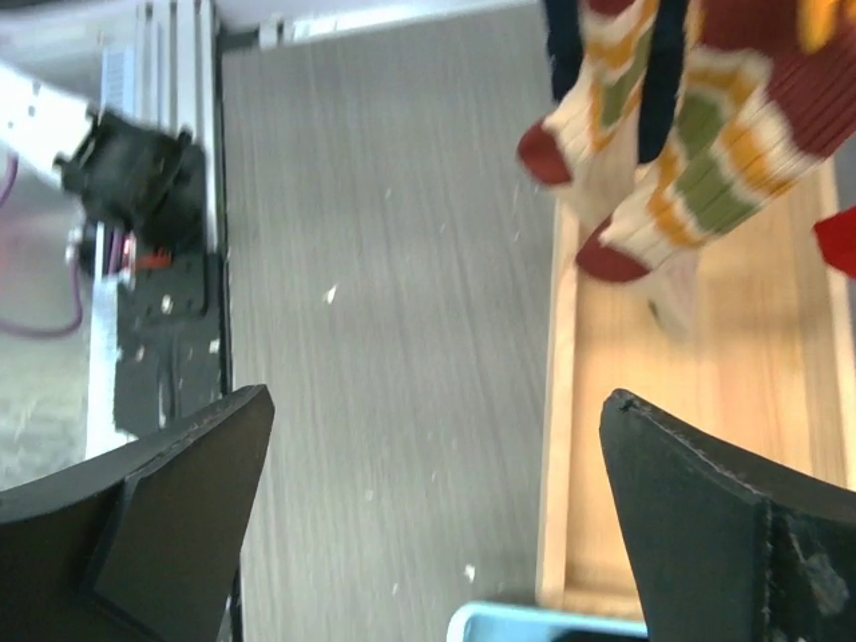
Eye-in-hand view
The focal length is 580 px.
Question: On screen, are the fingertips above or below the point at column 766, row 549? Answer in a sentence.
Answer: In the image, the fingertips are above the point at column 766, row 549.

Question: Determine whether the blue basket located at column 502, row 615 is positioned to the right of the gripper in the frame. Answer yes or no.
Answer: yes

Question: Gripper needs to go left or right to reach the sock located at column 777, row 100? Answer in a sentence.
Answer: Relative to the gripper, the sock located at column 777, row 100 is on the right.

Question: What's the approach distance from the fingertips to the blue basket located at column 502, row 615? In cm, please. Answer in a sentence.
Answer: Along the tool axis, the blue basket located at column 502, row 615 sits beyond the tool tip by 1.9 centimetres.

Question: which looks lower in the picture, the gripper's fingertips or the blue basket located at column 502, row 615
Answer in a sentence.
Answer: In the picture, the blue basket located at column 502, row 615 appears lower than the gripper's fingertips.

